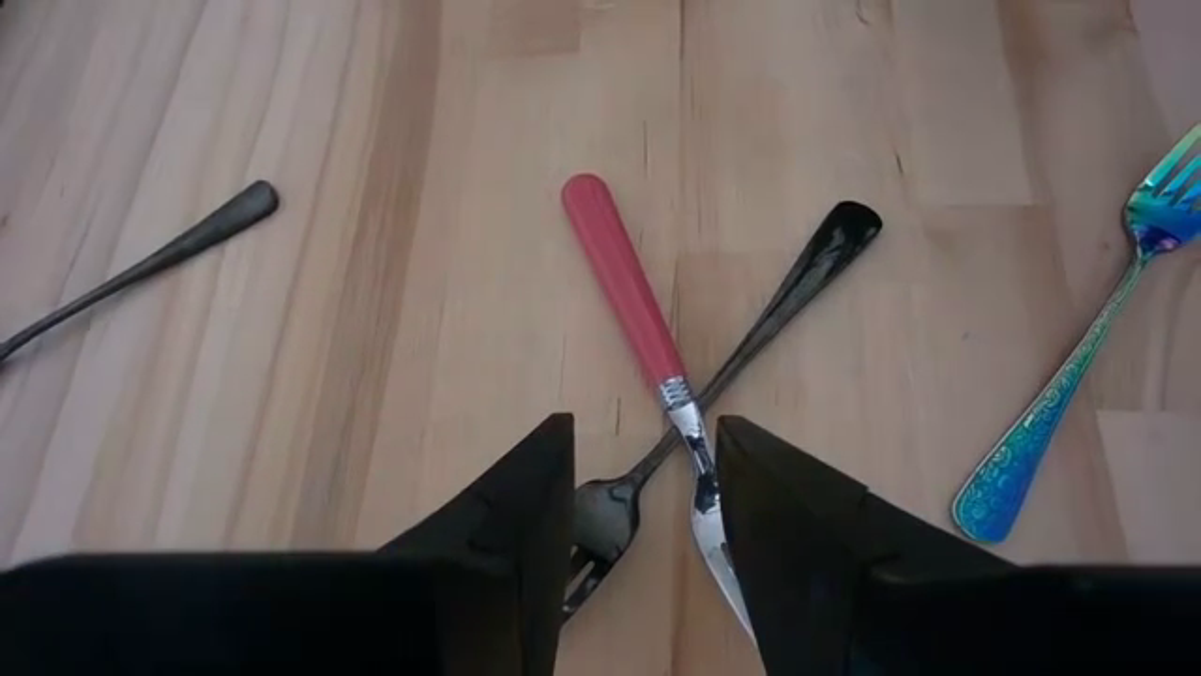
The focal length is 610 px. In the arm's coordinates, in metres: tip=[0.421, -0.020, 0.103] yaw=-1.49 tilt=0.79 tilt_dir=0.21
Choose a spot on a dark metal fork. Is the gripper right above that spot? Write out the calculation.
Dark metal fork: pixel (607, 496)
Spot straight below the gripper: (678, 530)
Gap right in the image ~ -0.023 m
Gap up in the image ~ 0.010 m
Image right, in the arm's axes = (cos(yaw), sin(yaw)) = (cos(-1.49), sin(-1.49)) = (0.081, -0.997)
Image up, in the arm's axes = (-sin(yaw), cos(yaw)) = (0.997, 0.081)
Move = gap right * image right + gap up * image up = -0.023 * (0.081, -0.997) + 0.010 * (0.997, 0.081) = (0.008, 0.024) m
Goal = tip + move = (0.421, -0.020) + (0.008, 0.024) = (0.429, 0.004) m
Length of the move = sqrt(0.008**2 + 0.024**2) = 0.025 m
Lined up (within 0.02 m)? 0.025 >= 0.02, so no
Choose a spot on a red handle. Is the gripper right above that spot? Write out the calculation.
Red handle: pixel (590, 205)
Spot straight below the gripper: (678, 530)
Gap right in the image ~ -0.029 m
Gap up in the image ~ 0.126 m
Image right, in the arm's axes = (cos(yaw), sin(yaw)) = (cos(-1.49), sin(-1.49)) = (0.081, -0.997)
Image up, in the arm's axes = (-sin(yaw), cos(yaw)) = (0.997, 0.081)
Move = gap right * image right + gap up * image up = -0.029 * (0.081, -0.997) + 0.126 * (0.997, 0.081) = (0.123, 0.039) m
Goal = tip + move = (0.421, -0.020) + (0.123, 0.039) = (0.544, 0.019) m
Length of the move = sqrt(0.123**2 + 0.039**2) = 0.129 m
Lined up (within 0.02 m)? 0.129 >= 0.02, so no
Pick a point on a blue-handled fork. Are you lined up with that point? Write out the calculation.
Blue-handled fork: pixel (1160, 207)
Spot straight below the gripper: (678, 530)
Gap right in the image ~ 0.179 m
Gap up in the image ~ 0.107 m
Image right, in the arm's axes = (cos(yaw), sin(yaw)) = (cos(-1.49), sin(-1.49)) = (0.081, -0.997)
Image up, in the arm's axes = (-sin(yaw), cos(yaw)) = (0.997, 0.081)
Move = gap right * image right + gap up * image up = 0.179 * (0.081, -0.997) + 0.107 * (0.997, 0.081) = (0.121, -0.170) m
Goal = tip + move = (0.421, -0.020) + (0.121, -0.170) = (0.542, -0.190) m
Length of the move = sqrt(0.121**2 + (-0.170)**2) = 0.209 m
Lined up (within 0.02 m)? 0.209 >= 0.02, so no
